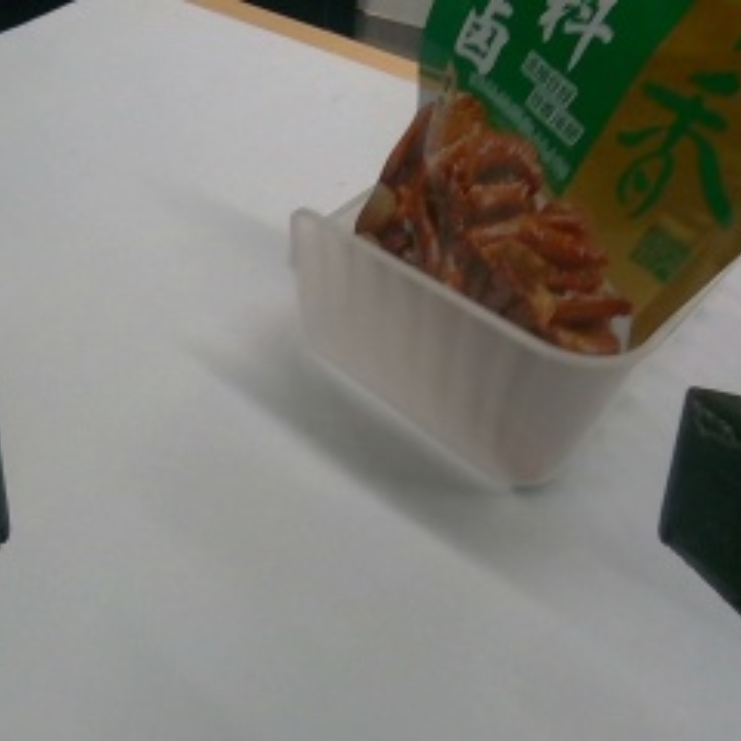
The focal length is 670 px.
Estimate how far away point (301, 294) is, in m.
0.285
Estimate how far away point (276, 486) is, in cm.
27.5
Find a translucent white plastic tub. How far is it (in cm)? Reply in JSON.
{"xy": [504, 393], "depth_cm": 22.0}
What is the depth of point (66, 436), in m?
0.294
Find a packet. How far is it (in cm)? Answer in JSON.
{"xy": [631, 125], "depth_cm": 19.5}
